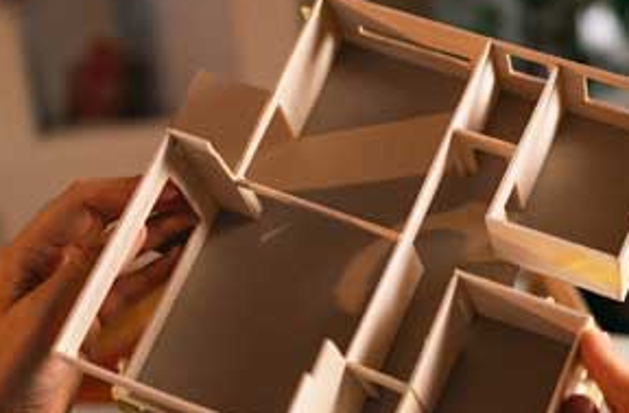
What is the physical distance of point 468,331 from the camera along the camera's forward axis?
91 cm

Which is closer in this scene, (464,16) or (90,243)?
(90,243)

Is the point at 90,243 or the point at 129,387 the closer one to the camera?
the point at 129,387

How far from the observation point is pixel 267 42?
2.74m

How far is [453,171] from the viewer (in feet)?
3.12

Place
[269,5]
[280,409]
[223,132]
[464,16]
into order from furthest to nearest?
[464,16]
[269,5]
[223,132]
[280,409]

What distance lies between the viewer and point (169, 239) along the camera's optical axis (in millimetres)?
1043

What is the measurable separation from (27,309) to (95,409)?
504 mm

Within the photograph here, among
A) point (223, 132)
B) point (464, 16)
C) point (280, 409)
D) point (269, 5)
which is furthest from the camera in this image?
point (464, 16)

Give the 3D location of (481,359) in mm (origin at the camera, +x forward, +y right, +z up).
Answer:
(892, 118, -108)

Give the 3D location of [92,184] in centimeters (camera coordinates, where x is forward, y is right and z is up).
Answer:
(110, -19, 2)

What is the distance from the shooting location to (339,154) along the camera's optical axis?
986 millimetres

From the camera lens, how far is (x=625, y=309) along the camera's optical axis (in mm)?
3254

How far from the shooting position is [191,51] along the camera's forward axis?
2.87 meters

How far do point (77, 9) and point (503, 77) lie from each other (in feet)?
6.53

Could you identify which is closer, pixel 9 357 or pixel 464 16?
pixel 9 357

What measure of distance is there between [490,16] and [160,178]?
2499 millimetres

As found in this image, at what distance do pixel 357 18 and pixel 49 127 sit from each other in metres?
1.95

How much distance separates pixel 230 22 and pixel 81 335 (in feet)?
6.50

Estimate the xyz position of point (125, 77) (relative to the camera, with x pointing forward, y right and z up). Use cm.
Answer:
(288, -42, 29)

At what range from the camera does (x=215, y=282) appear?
3.08ft

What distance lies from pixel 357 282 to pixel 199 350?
119 millimetres

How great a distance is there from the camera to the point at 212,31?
2.83 meters
